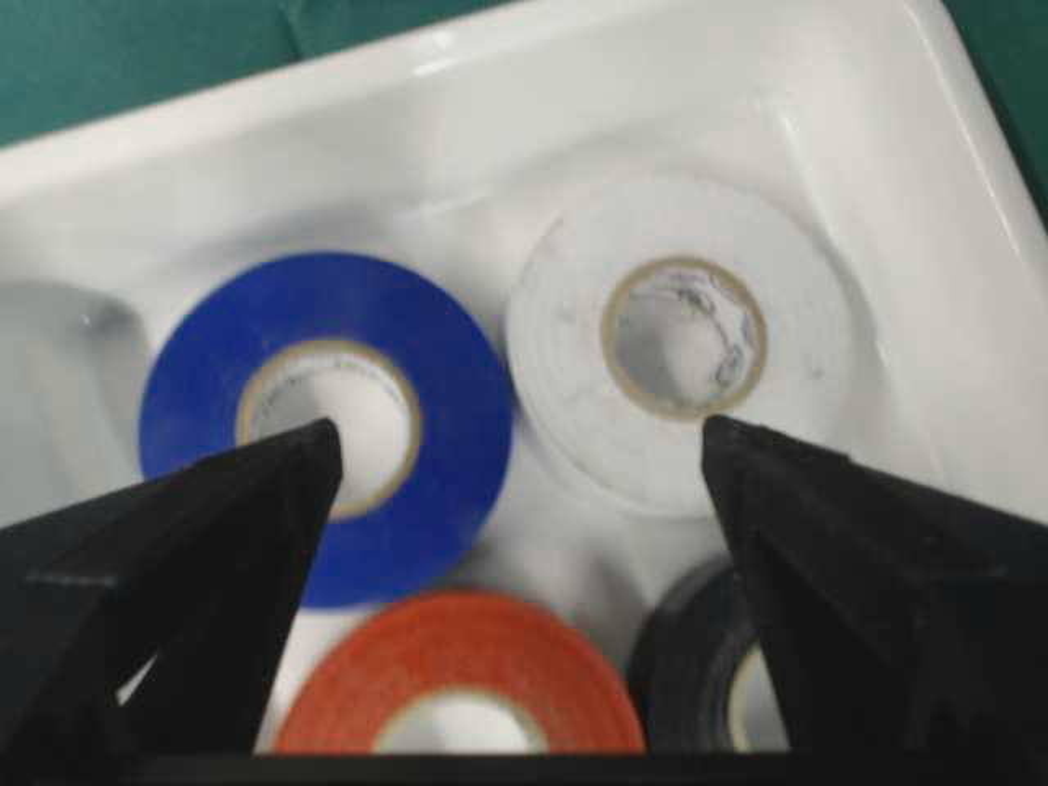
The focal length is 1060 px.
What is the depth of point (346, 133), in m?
0.216
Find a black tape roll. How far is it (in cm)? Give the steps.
Pixel: (696, 639)
Edge pixels: (636, 646), (739, 665)
Size in the image = √((739 - 636)² + (665 - 646)²) = 105 px
Real size ≈ 2.3 cm
Depth = focal length × real size / size in the image = 1060 × 2.3 / 105 = 23.2 cm
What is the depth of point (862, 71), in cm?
24.0
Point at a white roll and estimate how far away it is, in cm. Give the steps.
Pixel: (675, 303)
Edge pixels: (534, 430), (818, 248)
Size in the image = √((818 - 534)² + (430 - 248)²) = 337 px
Real size ≈ 7.8 cm
Depth = focal length × real size / size in the image = 1060 × 7.8 / 337 = 24.5 cm
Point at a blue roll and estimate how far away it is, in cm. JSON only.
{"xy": [380, 552], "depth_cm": 21.4}
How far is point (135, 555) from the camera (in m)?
0.095
